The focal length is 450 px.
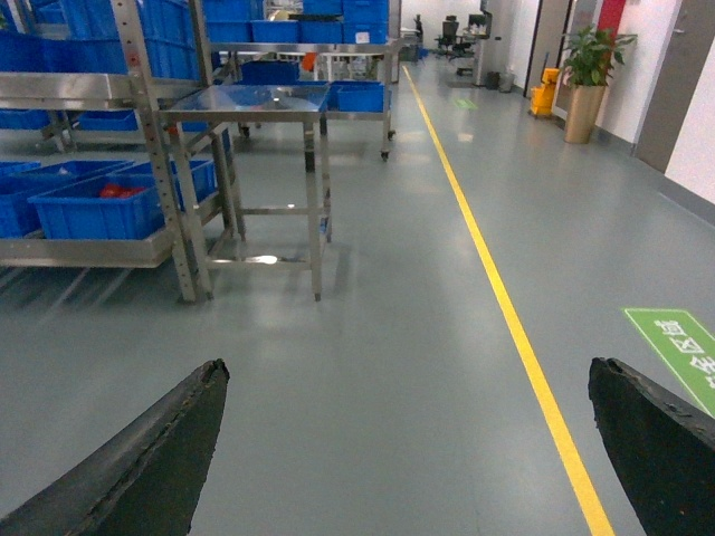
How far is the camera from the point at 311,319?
1804mm

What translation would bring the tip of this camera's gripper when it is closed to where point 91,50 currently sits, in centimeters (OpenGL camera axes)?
(-105.7, 89.3, -161.1)

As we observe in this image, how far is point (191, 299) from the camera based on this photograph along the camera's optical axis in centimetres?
187.5

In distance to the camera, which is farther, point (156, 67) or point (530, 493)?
point (156, 67)

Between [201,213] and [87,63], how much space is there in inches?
28.17

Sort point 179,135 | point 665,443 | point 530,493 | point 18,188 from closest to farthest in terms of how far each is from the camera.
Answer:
point 665,443 → point 530,493 → point 179,135 → point 18,188

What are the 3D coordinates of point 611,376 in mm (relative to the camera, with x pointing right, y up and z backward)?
(52, -21, -95)

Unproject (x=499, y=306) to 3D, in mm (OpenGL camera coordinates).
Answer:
(568, -123, -1898)

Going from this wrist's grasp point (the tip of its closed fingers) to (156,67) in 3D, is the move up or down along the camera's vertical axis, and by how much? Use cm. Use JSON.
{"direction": "up", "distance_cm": 83.9}

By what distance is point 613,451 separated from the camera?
93mm

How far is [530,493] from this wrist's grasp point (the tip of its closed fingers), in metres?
1.256

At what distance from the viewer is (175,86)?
1697 millimetres

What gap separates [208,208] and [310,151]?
2.716 feet

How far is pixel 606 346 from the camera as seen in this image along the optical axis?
5.518ft

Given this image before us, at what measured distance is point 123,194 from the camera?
1.886m

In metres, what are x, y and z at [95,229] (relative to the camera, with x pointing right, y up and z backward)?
(-0.954, 0.171, -1.585)

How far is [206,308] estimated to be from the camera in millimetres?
1874

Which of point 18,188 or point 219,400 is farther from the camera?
point 18,188

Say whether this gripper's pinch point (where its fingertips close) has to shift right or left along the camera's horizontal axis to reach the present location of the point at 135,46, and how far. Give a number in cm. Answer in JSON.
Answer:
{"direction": "left", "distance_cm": 71.6}

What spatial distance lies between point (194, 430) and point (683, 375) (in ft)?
6.184

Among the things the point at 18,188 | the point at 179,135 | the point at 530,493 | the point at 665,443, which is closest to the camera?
the point at 665,443

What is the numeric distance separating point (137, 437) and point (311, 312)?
1.793 metres

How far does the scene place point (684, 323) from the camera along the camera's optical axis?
5.991ft

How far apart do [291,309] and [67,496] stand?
72.00 inches

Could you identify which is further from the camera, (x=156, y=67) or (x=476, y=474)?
(x=156, y=67)

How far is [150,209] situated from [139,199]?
90mm

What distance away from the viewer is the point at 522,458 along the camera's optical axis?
4.099 feet
